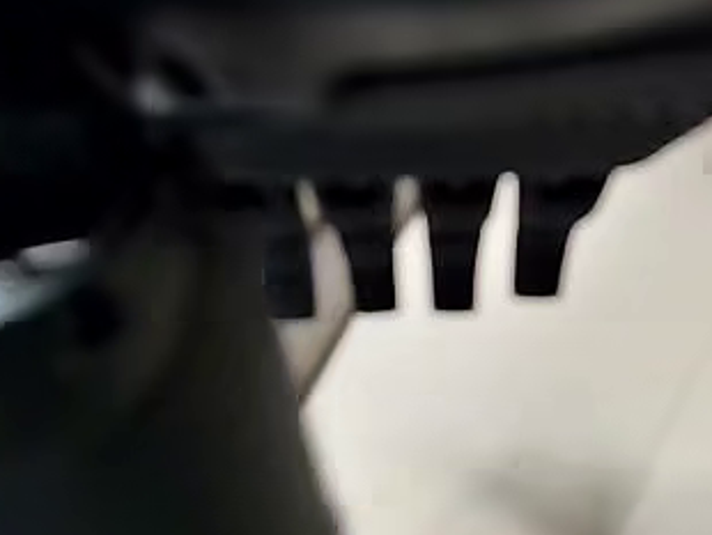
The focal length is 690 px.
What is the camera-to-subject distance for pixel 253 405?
0.272 feet

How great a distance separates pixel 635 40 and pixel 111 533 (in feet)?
0.225

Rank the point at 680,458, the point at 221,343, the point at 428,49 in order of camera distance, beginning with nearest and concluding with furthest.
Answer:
the point at 428,49, the point at 221,343, the point at 680,458

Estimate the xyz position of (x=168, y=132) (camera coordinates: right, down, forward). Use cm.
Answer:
(-1.6, -1.2, 6.5)

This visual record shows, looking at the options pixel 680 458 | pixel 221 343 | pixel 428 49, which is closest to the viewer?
pixel 428 49

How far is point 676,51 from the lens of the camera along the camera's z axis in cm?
5.3

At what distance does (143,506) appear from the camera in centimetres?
7.5

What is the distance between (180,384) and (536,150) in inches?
1.71

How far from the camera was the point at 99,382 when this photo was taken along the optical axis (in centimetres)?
6.9

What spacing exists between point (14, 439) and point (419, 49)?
50 millimetres

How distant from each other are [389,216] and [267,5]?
72 millimetres

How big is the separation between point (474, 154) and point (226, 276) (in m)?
0.030

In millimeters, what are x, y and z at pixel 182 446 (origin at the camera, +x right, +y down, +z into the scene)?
(-18, 19, 76)

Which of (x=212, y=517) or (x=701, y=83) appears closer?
(x=701, y=83)

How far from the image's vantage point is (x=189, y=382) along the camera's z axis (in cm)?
7.5

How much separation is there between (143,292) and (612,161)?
4.8 centimetres

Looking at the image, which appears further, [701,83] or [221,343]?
[221,343]

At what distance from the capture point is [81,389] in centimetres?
6.8

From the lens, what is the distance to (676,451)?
289 mm

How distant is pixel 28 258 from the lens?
71 mm

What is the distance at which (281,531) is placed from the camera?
0.294ft

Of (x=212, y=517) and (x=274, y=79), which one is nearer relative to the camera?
(x=274, y=79)

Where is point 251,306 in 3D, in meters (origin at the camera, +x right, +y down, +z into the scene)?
(-0.012, 0.005, 0.081)
